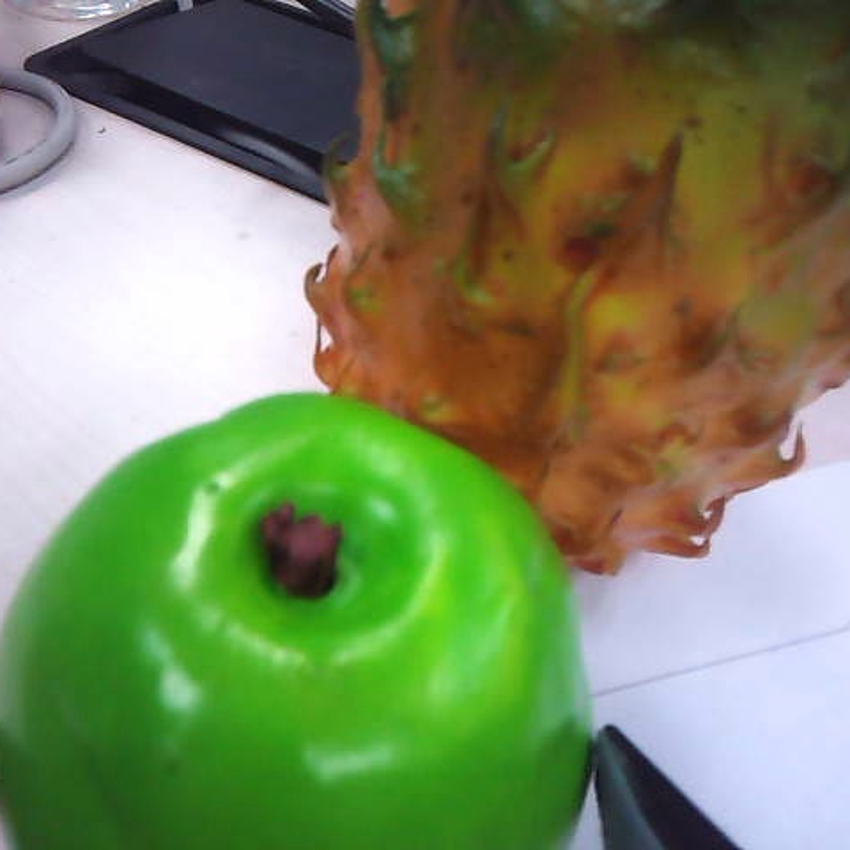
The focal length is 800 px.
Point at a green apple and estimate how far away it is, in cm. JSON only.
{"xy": [293, 673], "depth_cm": 7.6}
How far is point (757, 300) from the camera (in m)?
0.100
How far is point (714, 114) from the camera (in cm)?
8.8
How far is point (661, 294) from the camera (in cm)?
10.0
